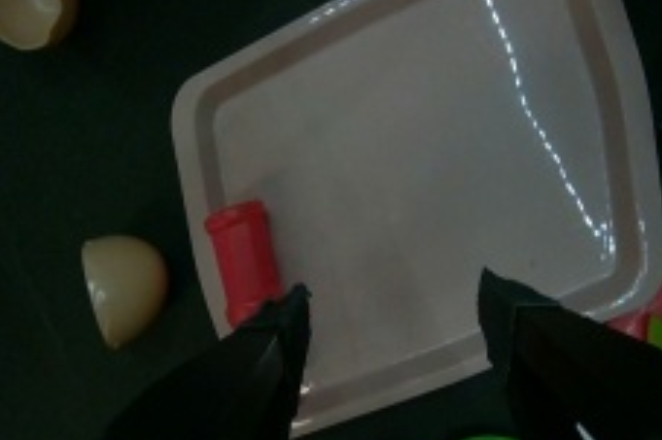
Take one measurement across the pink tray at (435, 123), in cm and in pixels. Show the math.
Real size ~ 22.2 cm
Edge pixels: (196, 265), (643, 81)
Size in pixels = sqrt((643 - 196)**2 + (265 - 81)**2) = 483 px
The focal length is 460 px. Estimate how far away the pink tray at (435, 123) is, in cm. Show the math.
Distance = focal length * real size / size in pixels = 460 * 22.2 / 483 = 21.1 cm
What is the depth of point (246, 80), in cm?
23.2
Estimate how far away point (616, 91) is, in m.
0.209
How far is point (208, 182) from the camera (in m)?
0.232
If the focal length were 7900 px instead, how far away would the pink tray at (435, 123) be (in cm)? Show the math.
Distance = focal length * real size / size in pixels = 7900 * 22.2 / 483 = 363.1 cm
